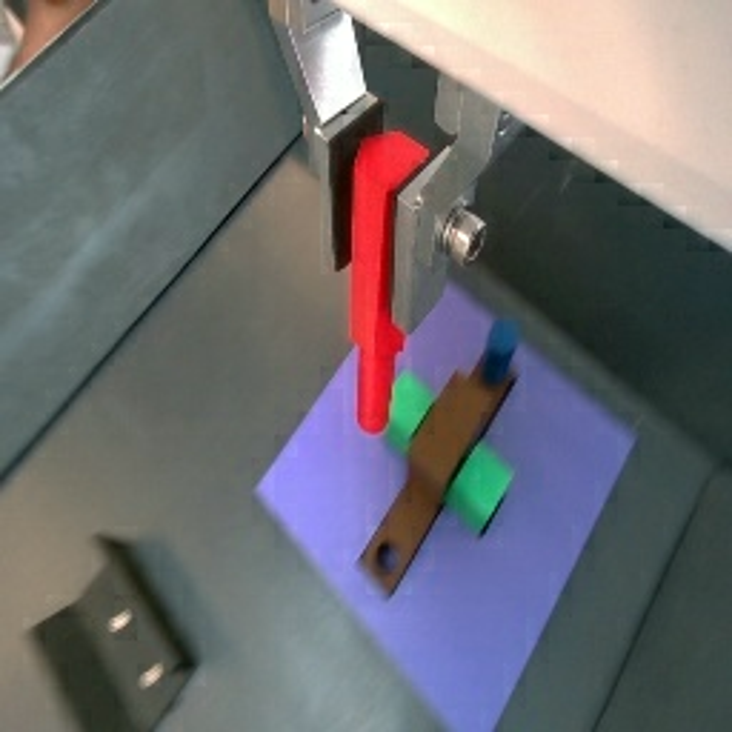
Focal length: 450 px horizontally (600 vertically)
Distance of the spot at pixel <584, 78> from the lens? 2.4 inches
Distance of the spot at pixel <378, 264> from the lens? 5.3 inches
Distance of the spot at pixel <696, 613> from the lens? 14.2 inches
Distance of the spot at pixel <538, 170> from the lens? 15.4 inches
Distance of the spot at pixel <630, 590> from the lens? 15.0 inches
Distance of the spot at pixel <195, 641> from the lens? 15.9 inches
